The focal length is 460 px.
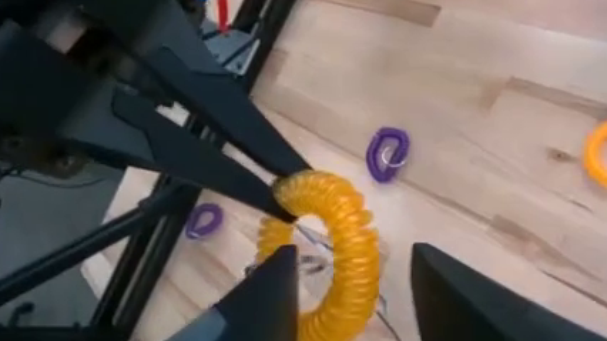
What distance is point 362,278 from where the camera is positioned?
0.311 feet

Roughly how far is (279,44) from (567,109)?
0.347 m

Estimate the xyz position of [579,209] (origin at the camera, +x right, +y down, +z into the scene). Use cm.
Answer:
(20.2, 2.8, 33.0)

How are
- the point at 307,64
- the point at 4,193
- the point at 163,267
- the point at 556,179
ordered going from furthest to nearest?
1. the point at 4,193
2. the point at 163,267
3. the point at 307,64
4. the point at 556,179

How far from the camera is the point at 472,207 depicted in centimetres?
38.0

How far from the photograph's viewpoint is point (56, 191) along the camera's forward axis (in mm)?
1712

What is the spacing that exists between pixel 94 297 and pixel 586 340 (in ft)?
2.475

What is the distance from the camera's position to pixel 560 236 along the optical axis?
0.333 m

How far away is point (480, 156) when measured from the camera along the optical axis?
0.387m

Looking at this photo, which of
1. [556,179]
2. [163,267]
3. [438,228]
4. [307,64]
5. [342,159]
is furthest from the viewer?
[163,267]

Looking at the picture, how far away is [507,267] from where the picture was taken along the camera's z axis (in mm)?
351

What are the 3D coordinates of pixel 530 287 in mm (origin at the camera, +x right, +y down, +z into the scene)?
(170, 88, 337)

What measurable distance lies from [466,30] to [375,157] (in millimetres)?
143

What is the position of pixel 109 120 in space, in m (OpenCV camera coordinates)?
(-0.046, -0.012, 0.111)

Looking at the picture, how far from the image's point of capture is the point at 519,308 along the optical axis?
0.070m

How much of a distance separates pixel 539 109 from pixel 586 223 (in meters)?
0.098

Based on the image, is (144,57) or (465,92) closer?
(144,57)

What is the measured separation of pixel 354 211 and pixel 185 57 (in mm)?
55

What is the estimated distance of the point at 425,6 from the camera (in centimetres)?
46.1

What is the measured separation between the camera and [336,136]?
1.609ft

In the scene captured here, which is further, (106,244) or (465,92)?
(106,244)

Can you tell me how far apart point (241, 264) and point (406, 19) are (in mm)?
320

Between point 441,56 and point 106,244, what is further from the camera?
point 106,244
